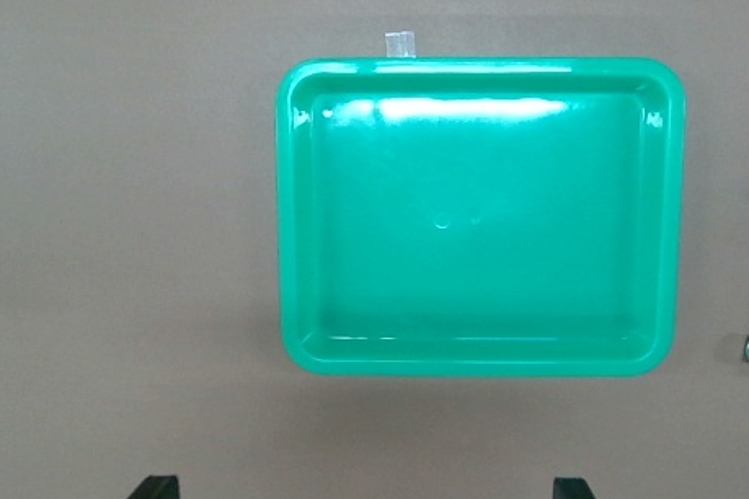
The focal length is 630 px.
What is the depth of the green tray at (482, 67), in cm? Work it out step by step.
Physical span ≈ 34.0 cm
Opposite edges: (278, 216), (681, 216)
Span in the image = 681 - 278 = 403 px
Depth = focal length × physical span / span in the image = 630 × 34.0 / 403 = 53.2 cm
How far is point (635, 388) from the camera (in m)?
0.58
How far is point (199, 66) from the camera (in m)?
0.54
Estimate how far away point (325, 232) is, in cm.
56.4
